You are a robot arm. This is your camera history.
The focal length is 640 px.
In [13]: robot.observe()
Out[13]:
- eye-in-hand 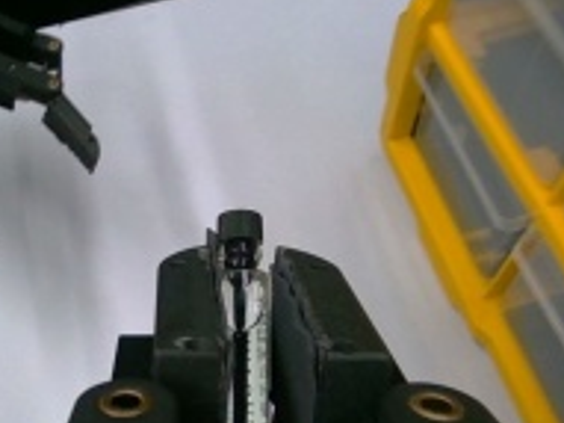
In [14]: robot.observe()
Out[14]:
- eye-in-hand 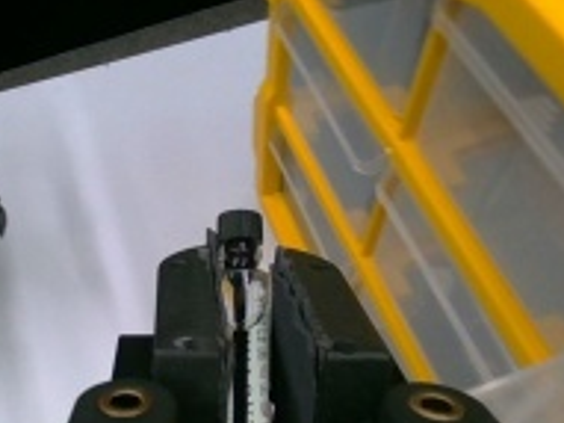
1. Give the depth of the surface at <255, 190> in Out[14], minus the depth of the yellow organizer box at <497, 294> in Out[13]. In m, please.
0.16 metres
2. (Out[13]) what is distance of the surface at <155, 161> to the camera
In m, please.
About 0.46 metres
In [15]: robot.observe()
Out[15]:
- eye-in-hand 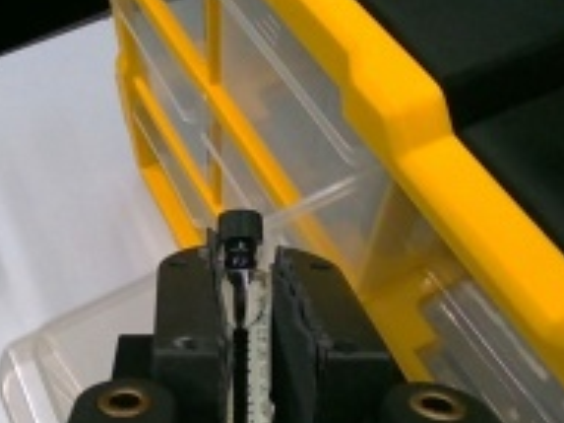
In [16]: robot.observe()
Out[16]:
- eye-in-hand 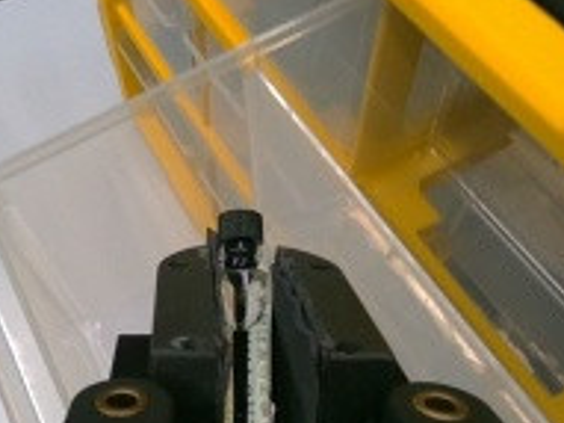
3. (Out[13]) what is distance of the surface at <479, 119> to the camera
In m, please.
About 0.34 metres
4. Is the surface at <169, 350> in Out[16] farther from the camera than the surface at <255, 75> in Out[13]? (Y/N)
N
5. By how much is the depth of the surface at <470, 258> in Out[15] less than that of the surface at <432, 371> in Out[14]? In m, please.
0.17 metres
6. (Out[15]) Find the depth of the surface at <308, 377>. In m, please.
About 0.08 metres
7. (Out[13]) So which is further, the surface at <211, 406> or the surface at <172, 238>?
The surface at <172, 238>
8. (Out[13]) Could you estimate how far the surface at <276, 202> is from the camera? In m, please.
About 0.45 metres
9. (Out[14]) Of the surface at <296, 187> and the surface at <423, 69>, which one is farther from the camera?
The surface at <296, 187>
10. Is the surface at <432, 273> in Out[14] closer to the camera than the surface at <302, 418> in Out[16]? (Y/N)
N
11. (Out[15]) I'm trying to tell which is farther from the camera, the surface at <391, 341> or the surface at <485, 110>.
The surface at <391, 341>
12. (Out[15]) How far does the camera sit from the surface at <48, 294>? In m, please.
About 0.47 metres
